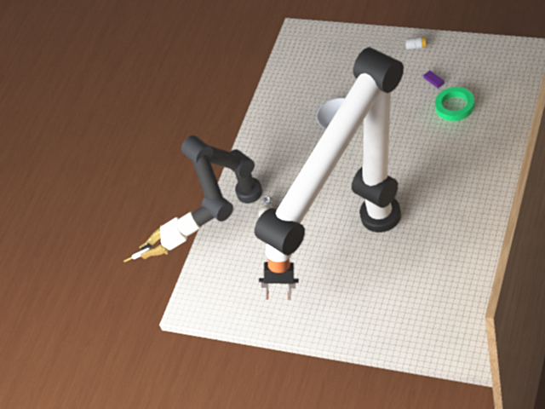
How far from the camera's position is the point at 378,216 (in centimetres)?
339.3

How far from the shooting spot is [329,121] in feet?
12.118

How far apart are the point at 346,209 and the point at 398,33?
68.8 centimetres

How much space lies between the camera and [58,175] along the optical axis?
15.664ft

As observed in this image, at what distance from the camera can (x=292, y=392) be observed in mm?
3995

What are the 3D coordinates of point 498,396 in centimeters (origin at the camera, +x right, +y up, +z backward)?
(56.3, -47.8, -310.2)

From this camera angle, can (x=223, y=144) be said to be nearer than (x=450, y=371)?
No

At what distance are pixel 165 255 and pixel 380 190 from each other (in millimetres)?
1349

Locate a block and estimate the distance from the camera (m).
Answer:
(433, 79), 3.701 m

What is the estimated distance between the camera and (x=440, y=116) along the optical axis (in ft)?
11.877

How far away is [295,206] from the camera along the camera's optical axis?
3041 millimetres

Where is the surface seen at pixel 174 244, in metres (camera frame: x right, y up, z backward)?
(-0.261, -0.108, -3.336)

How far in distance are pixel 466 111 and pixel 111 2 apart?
2223mm

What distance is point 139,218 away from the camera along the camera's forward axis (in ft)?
14.972

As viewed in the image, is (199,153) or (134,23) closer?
(199,153)

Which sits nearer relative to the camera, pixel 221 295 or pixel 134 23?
pixel 221 295

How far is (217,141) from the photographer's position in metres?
4.723

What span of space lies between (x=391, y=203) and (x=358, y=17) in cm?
172.8
